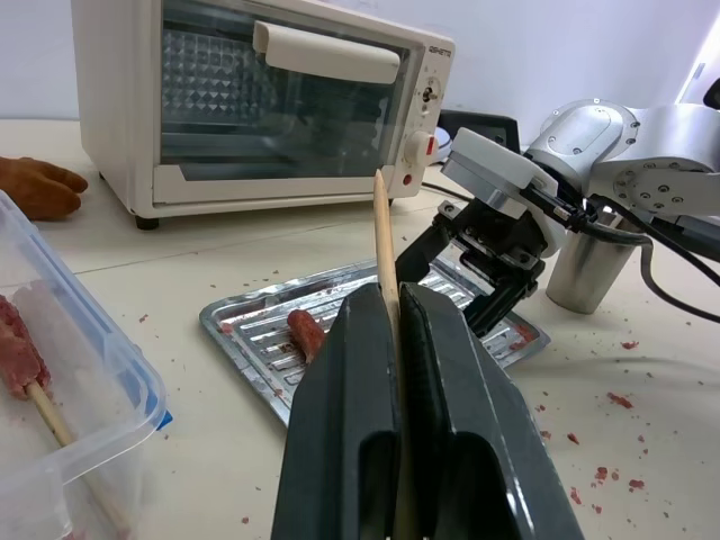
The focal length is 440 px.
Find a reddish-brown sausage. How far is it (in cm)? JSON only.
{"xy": [304, 330], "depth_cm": 27.2}
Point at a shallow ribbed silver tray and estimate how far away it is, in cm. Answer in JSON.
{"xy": [253, 329], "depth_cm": 28.3}
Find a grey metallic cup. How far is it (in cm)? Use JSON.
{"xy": [587, 261], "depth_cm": 38.1}
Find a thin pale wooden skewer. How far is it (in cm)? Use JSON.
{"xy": [384, 242], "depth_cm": 12.6}
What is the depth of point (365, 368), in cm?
6.6
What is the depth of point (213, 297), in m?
0.311
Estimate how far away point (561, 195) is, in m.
0.285
